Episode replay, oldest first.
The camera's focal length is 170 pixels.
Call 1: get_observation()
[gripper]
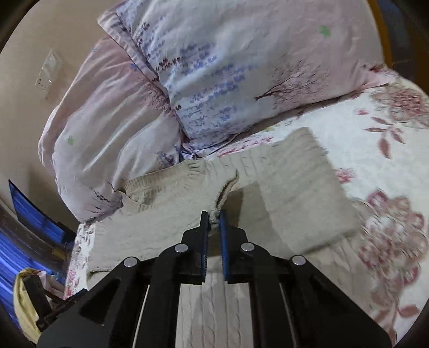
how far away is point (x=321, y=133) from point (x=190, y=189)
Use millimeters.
About 230 millimeters, straight-line.
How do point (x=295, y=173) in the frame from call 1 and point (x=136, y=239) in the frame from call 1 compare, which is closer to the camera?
The nearer one is point (x=295, y=173) in the frame from call 1.
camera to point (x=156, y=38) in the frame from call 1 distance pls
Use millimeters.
Looks like 196 millimeters.
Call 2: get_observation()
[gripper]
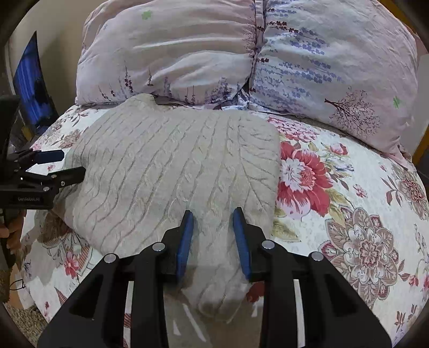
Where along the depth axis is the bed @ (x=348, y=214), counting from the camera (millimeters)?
That's 149 millimeters.
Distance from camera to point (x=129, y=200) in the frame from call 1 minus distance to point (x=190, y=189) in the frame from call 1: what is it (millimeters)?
Point (x=129, y=200) in the frame from call 1 is 46 millimeters farther back.
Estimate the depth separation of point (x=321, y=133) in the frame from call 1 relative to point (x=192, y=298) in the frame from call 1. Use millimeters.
Point (x=321, y=133) in the frame from call 1 is 59 millimeters farther back.
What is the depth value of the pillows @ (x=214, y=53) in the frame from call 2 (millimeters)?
About 246 millimeters.
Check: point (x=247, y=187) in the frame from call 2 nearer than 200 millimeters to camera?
Yes
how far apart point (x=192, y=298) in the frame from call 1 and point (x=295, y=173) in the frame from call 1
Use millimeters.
Roughly 185 millimeters in a straight line.
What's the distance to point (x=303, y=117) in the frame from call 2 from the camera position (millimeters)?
Around 292 millimeters.
